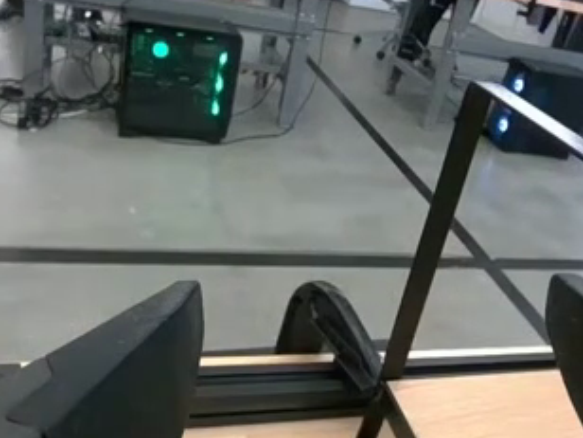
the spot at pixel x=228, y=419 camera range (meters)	0.29
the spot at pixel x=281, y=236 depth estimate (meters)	2.08
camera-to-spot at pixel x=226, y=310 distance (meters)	1.69
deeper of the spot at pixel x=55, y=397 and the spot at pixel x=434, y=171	spot at pixel x=434, y=171
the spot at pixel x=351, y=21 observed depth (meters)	5.03
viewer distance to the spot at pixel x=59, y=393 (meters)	0.07
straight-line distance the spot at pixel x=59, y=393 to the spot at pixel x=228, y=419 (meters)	0.23
